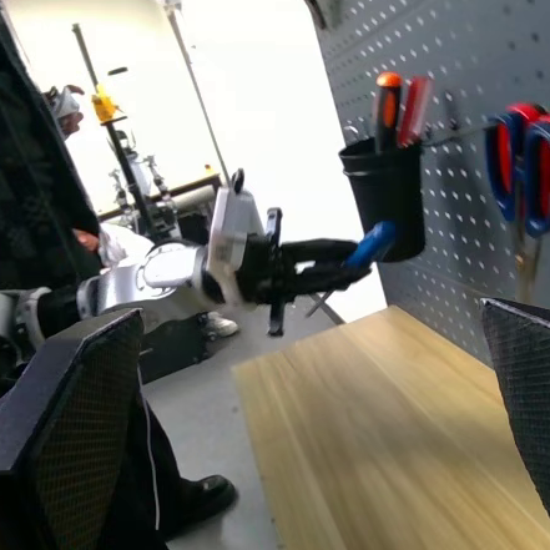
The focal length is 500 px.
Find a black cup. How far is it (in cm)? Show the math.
Location: (384, 178)
Edge pixels: (355, 201), (420, 198)
Apparent size = sqrt((420 - 355)**2 + (201 - 198)**2) = 65 px
True size ~ 6.3 cm
Distance = focal length * true size / apparent size = 500 * 6.3 / 65 = 48.5 cm
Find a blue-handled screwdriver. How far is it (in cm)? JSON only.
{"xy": [379, 240], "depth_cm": 42.8}
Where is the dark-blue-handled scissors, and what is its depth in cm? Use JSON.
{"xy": [538, 154], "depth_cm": 31.9}
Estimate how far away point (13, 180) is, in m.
0.808
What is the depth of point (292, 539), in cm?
41.9
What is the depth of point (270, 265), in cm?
43.0
